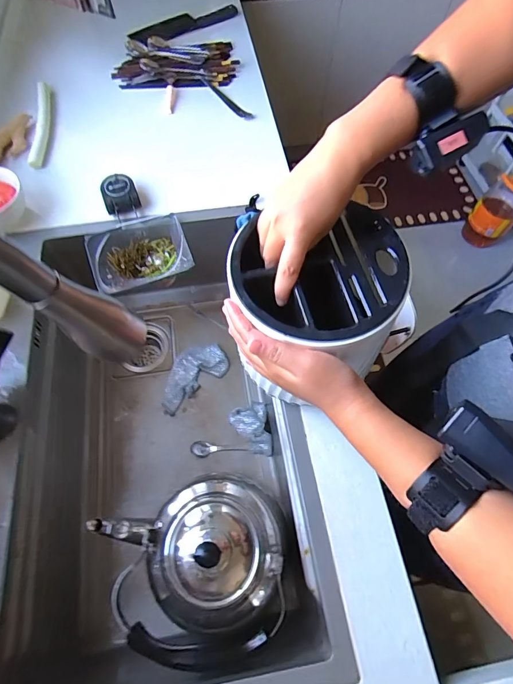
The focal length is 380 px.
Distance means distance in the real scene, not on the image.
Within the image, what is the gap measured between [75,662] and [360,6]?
76.55 inches

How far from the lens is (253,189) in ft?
3.128

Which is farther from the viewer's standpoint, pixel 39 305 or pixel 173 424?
pixel 173 424

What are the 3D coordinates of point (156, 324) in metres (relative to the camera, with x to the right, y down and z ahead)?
(-0.221, -0.041, 0.834)

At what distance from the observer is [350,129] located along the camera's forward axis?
33.6 cm

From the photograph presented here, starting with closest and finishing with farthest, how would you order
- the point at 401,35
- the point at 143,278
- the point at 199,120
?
the point at 143,278 < the point at 199,120 < the point at 401,35

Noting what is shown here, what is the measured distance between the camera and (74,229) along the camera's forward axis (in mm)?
676

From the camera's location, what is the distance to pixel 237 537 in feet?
1.764

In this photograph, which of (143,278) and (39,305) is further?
(143,278)

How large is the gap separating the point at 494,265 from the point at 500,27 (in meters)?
1.772

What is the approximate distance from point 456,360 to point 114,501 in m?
0.593

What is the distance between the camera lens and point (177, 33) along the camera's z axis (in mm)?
954

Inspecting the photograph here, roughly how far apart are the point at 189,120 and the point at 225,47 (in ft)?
0.772

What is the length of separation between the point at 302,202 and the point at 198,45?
2.916ft

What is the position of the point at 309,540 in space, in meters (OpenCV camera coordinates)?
(0.065, 0.246, 0.488)

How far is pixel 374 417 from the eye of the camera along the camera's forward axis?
1.048 feet

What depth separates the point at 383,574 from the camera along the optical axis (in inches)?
17.99

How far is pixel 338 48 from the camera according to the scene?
1.486 metres

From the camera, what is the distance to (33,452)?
1.762 ft

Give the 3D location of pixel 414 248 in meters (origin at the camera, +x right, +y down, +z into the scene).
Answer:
(0.756, -0.452, 1.793)

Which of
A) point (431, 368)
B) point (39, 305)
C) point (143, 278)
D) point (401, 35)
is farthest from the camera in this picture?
point (401, 35)

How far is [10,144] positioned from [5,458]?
0.641 metres

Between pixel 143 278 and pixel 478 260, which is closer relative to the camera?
pixel 143 278
